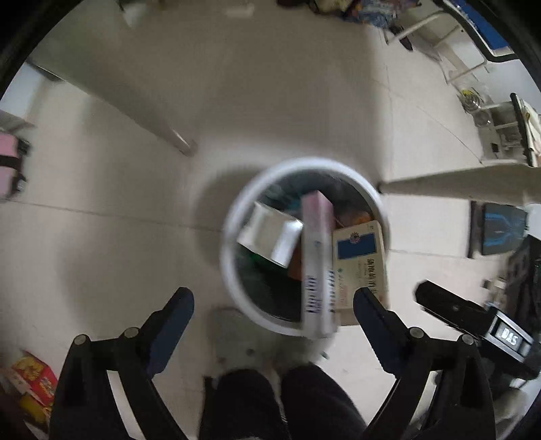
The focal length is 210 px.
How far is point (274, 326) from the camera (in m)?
0.279
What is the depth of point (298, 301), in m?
0.349
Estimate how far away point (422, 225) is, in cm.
62.9
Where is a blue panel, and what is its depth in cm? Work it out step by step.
Position in the image: (360, 247)
Opposite edges: (353, 233), (358, 256)
Apparent span = sqrt((358 - 353)^2 + (256 - 233)^2) = 24 px
True span ≈ 3.1 cm
Distance = focal length * true span / apparent span = 210 * 3.1 / 24 = 27.1 cm
